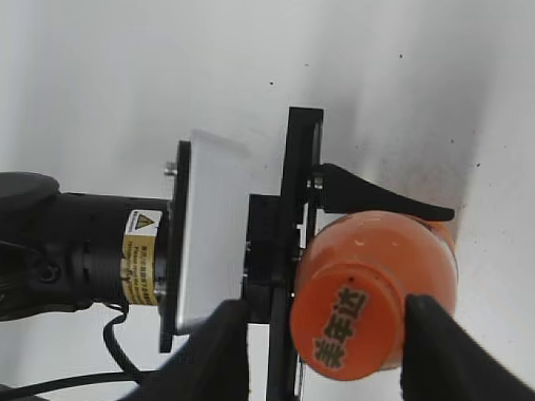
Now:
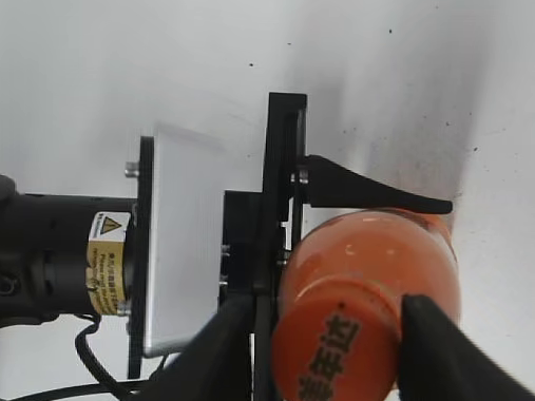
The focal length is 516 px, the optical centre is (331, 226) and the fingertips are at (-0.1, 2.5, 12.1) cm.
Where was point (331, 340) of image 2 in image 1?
[342, 308]
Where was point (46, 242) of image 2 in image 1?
[86, 234]
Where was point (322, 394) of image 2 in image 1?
[334, 354]
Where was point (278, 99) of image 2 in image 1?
[297, 113]
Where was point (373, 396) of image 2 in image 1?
[378, 356]
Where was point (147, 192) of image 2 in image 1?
[182, 189]
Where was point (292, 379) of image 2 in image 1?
[309, 342]
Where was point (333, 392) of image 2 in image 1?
[344, 352]
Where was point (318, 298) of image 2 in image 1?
[330, 274]
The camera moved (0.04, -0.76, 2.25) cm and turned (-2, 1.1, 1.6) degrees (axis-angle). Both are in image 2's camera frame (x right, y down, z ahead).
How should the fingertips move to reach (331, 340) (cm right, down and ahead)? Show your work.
Same point in image 1: (342, 308)
Lens distortion: small
Without the rotation = (342, 308) rotated by (2, -1.1, -1.6) degrees = (334, 289)
Disparity in y = 289 - 340 = -51 px
Pixels from centre = 289 - 226 = 63 px
Depth = (focal length × move down - pixels from centre × move ahead) / disparity = (516 × (-0.76) - 63 × 2.25) / (-51) = (-392.16 - 141.75) / (-51) = -533.91 / (-51) = 10.5 cm
Right of the camera = (x - centre x) × depth / focal length = (331 - 331) × 10.5 / 516 = 0.0 cm
Down from the camera = (y - centre y) × depth / focal length = (340 - 226) × 10.5 / 516 = 2.3 cm
From the fingertips = (right, down, depth) - fingertips = (0.0, 2.3, 10.5) - (-0.1, 2.5, 12.1) = (0.1, -0.2, -1.6) cm
If I closed now, would that point be between the fingertips? yes
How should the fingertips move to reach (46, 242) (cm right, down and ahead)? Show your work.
Same point in image 1: (86, 234)
Lens distortion: small
Without the rotation = (86, 234) rotated by (2, -1.1, -1.6) degrees = (74, 223)
Disparity in x = 74 - 46 = 28 px
Pixels from centre = 74 - 331 = -257 px
Depth = (focal length × move right - pixels from centre × move ahead) / disparity = (516 × 0.04 - (-257) × 2.25) / 28 = (20.64 - (-578.25)) / 28 = 598.89 / 28 = 21.4 cm
Right of the camera = (x - centre x) × depth / focal length = (46 - 331) × 21.4 / 516 = -11.8 cm
Down from the camera = (y - centre y) × depth / focal length = (242 - 226) × 21.4 / 516 = 0.7 cm
From the fingertips = (right, down, depth) - fingertips = (-11.8, 0.7, 21.4) - (-0.1, 2.5, 12.1) = (-11.7, -1.8, 9.3) cm
If I closed now, would that point be between the fingertips? no
